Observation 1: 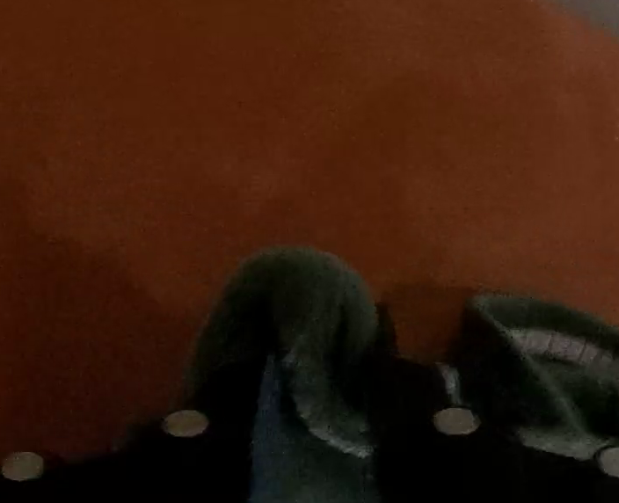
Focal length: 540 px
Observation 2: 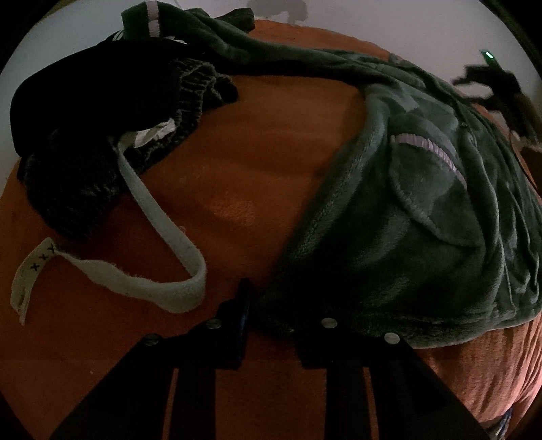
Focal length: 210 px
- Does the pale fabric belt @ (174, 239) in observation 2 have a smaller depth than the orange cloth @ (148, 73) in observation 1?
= Yes.
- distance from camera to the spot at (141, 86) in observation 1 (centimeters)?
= 26.6
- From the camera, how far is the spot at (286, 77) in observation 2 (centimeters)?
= 23.4
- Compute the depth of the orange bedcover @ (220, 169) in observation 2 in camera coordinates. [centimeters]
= 14.8
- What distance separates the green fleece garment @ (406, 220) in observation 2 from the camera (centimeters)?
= 11.4
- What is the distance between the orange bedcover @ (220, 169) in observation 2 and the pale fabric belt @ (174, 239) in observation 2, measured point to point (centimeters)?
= 6.4
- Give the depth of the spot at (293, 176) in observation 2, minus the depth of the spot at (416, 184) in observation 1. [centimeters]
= -16.1
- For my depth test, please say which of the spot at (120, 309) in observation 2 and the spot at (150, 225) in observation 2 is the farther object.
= spot at (150, 225) in observation 2
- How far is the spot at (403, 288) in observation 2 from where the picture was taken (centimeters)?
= 9.9
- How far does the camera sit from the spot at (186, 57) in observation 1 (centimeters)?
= 27.9
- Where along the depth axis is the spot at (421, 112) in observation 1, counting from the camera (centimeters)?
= 32.0
